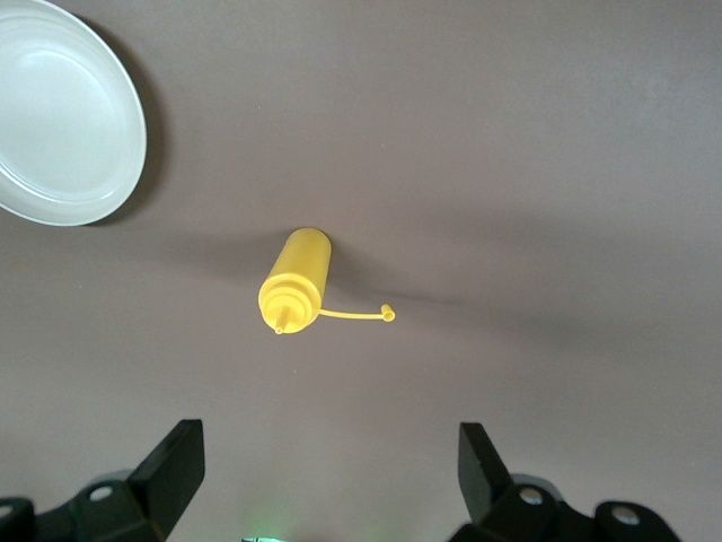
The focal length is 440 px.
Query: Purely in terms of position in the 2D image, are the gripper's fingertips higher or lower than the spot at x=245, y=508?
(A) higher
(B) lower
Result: (A) higher
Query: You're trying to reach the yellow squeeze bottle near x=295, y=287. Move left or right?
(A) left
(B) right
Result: (A) left
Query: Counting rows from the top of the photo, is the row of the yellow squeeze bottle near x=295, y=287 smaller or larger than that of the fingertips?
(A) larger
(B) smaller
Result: (B) smaller
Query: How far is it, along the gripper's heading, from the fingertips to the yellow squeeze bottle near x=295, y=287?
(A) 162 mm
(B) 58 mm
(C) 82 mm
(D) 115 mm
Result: (A) 162 mm
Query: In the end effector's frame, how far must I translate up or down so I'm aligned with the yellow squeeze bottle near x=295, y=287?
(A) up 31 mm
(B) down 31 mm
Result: (A) up 31 mm
